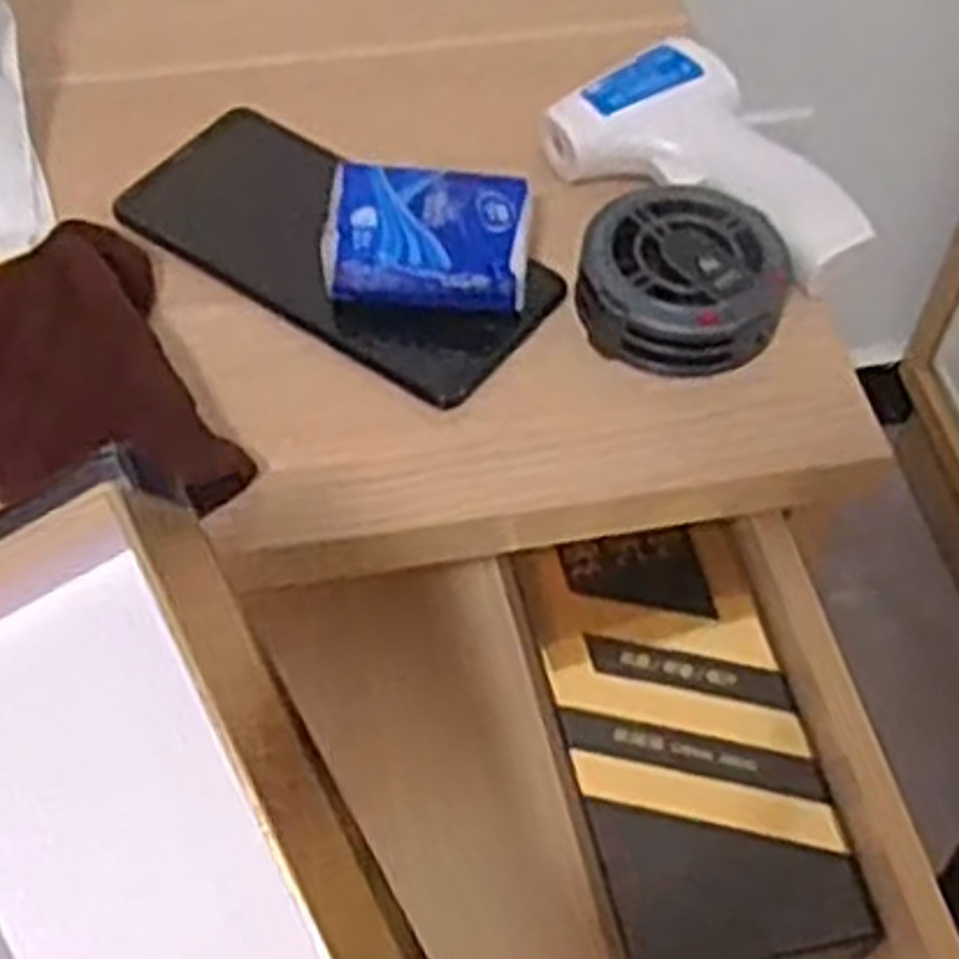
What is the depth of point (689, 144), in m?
0.566
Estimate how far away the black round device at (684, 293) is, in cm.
57.0
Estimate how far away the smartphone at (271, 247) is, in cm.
57.4
